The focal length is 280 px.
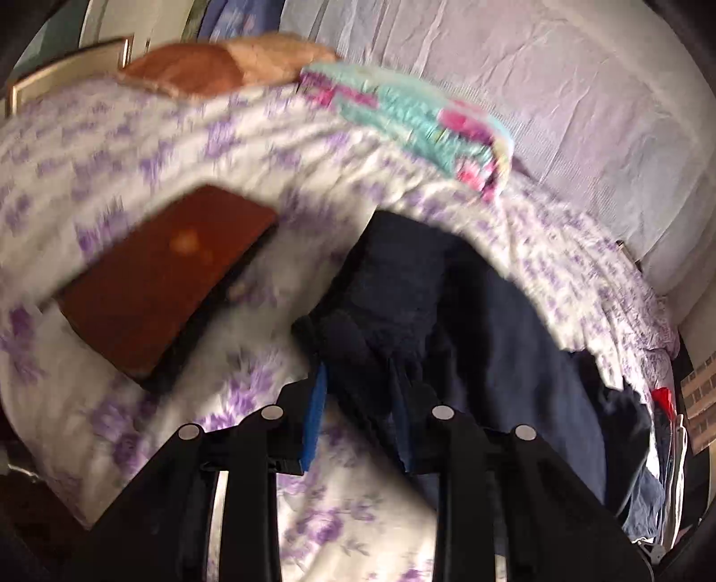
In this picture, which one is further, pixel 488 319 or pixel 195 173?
pixel 195 173

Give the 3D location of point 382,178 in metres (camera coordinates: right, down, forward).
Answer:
(0.032, -0.140, 0.313)

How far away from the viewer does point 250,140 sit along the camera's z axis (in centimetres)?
25.1

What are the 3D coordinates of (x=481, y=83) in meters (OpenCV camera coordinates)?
(0.369, -0.618, 0.572)

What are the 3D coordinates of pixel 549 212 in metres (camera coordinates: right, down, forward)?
(0.544, -0.227, 0.610)

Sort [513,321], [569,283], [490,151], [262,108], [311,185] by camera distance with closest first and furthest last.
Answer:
[513,321] → [311,185] → [262,108] → [490,151] → [569,283]

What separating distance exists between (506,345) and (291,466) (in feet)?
0.463

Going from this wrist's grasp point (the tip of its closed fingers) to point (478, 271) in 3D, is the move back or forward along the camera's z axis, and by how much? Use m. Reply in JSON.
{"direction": "forward", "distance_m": 0.024}

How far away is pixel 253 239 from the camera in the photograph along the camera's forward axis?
0.162 metres

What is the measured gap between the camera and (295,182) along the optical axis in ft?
0.788

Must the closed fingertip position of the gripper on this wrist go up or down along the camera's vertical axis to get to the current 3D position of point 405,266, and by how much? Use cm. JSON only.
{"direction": "up", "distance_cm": 4.9}

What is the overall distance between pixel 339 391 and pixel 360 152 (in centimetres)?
31.6

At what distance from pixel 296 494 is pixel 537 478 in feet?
0.313

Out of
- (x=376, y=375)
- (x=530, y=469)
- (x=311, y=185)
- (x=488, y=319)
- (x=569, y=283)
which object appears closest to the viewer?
(x=530, y=469)

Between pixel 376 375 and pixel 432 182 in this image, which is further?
pixel 432 182

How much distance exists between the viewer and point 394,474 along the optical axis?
4.51 inches

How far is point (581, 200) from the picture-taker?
607 mm

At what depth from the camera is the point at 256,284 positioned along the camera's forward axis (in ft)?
0.517

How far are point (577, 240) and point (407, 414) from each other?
2.648 ft

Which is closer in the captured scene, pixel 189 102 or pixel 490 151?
pixel 189 102

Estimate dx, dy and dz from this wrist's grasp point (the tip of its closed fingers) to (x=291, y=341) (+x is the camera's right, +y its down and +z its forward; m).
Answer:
(-0.034, -0.009, 0.011)

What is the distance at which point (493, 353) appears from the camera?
13.8 centimetres

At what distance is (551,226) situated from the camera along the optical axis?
588 mm

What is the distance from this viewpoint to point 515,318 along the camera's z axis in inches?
6.55

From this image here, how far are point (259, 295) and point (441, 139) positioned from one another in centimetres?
41.9

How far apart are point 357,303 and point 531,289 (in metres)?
0.306

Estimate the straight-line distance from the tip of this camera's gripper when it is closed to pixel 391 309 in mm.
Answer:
33
